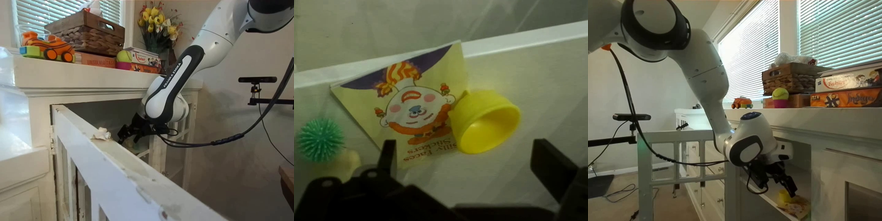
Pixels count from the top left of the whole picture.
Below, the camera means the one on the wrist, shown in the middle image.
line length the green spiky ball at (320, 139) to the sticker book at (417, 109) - 0.084m
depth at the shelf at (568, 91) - 0.261m
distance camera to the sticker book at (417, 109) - 0.226m
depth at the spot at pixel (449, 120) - 0.248m
